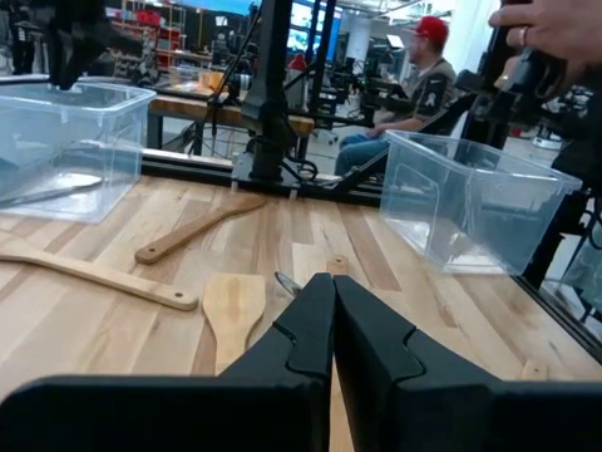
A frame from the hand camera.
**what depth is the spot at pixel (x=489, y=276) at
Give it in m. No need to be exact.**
0.52 meters

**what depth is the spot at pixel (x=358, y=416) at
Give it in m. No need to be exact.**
0.08 meters

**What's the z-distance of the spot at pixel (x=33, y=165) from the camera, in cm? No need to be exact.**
48 centimeters

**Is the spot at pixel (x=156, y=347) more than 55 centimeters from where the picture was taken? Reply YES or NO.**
NO

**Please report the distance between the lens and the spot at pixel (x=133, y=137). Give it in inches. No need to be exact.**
23 inches

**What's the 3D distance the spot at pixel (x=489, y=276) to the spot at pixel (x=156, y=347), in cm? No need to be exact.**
41 centimeters

